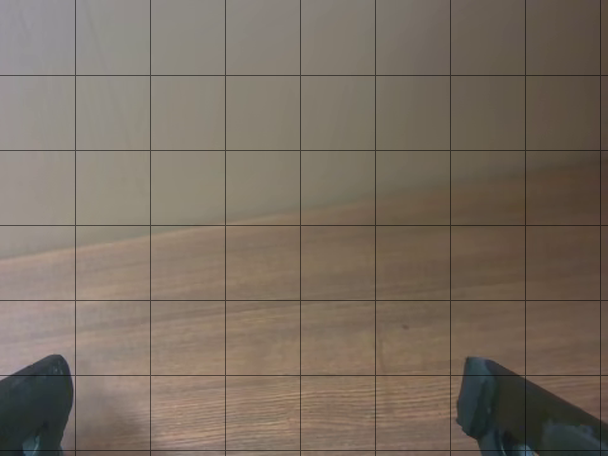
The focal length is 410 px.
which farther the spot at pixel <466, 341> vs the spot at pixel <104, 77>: spot at pixel <104, 77>
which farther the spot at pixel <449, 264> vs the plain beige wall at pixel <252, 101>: plain beige wall at pixel <252, 101>
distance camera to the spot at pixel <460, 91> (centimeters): 57.2
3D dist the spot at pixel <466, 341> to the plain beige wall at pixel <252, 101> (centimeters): 39.8
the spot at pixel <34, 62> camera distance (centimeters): 51.9
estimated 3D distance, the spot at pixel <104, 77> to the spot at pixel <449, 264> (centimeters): 49.4
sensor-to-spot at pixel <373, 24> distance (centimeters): 52.7
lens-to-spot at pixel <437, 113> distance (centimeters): 58.4
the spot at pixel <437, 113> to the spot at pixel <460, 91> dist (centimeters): 3.9
